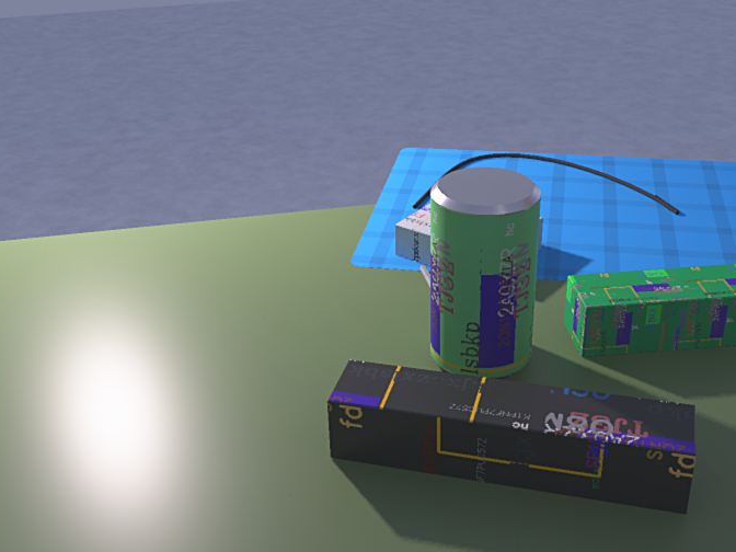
Checking the spot at (426, 363) against the spot at (388, 457), the farther from the camera turns out to be the spot at (426, 363).
From where the picture was taken, the can @ (483, 271) is about 0.587 metres away.
The box @ (516, 434) lies at roughly 0.522 metres from the camera.
From where the picture was taken, the spot at (196, 462) is about 0.565 metres away.
Taking depth into account, the spot at (547, 475) and the box @ (516, 434) are 0.030 metres apart.
The camera is separated from the spot at (525, 227) by 0.581 metres.
The segment joining the spot at (525, 227) and the can @ (483, 271) has a length of 0.035 metres.
Given the spot at (433, 353) and the spot at (669, 491), the farther one from the lens is the spot at (433, 353).
